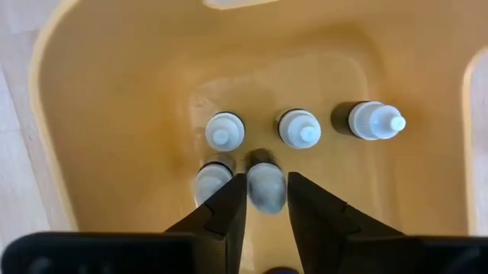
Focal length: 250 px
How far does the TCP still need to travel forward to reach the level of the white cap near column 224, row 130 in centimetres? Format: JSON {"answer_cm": 1.0}
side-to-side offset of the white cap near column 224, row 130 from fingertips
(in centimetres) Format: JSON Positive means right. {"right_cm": -2.0}
